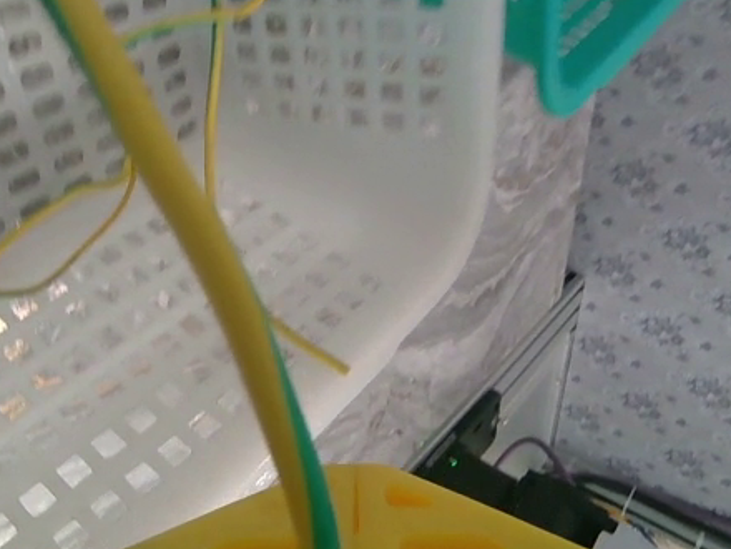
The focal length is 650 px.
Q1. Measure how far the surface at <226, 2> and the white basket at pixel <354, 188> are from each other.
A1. 7.9 cm

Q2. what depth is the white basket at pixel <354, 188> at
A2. 23.5 cm

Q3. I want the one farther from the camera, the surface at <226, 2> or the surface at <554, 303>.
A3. the surface at <554, 303>

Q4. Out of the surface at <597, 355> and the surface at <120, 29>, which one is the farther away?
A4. the surface at <597, 355>

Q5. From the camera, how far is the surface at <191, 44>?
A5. 23.2 cm

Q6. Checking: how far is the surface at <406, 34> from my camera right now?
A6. 20.3 cm

